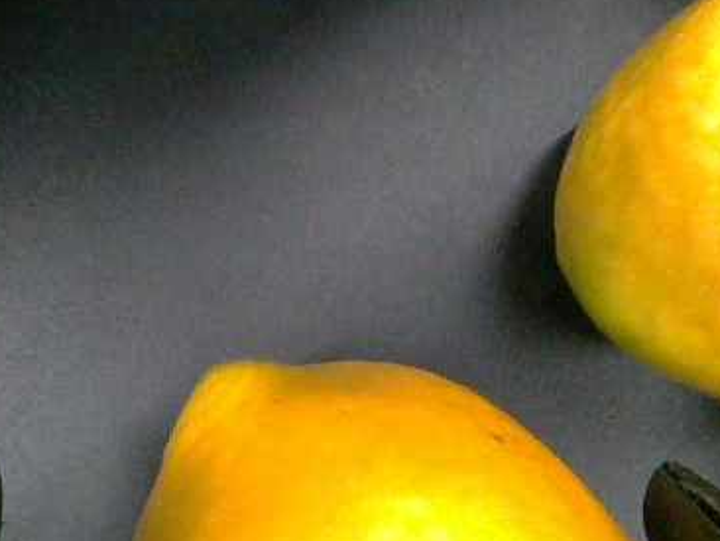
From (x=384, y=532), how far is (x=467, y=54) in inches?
3.71

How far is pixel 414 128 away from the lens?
0.140m

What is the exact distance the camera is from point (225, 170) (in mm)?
136

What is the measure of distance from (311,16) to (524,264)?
5.7 cm

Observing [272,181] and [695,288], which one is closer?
[695,288]

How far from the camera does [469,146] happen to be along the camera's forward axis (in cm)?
14.0

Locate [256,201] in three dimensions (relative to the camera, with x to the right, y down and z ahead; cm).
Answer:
(-1.8, -1.2, 13.6)

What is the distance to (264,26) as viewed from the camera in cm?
13.9

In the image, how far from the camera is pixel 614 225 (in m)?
0.101

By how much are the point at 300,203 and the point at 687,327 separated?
6.5cm

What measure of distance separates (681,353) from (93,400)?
3.56 inches

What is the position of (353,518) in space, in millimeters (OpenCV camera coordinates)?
(-1, 24, 74)

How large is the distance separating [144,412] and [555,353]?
0.233 ft

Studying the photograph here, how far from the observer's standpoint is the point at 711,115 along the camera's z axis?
9.3 cm

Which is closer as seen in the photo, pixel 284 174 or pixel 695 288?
pixel 695 288

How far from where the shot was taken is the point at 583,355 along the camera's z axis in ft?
0.454

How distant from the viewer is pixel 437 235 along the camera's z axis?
13.8 cm

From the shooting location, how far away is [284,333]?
0.441 feet

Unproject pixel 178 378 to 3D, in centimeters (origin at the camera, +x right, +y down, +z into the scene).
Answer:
(-3.1, 1.9, 13.2)

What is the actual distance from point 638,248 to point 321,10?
0.073 meters

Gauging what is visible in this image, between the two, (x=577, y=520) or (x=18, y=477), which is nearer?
(x=577, y=520)
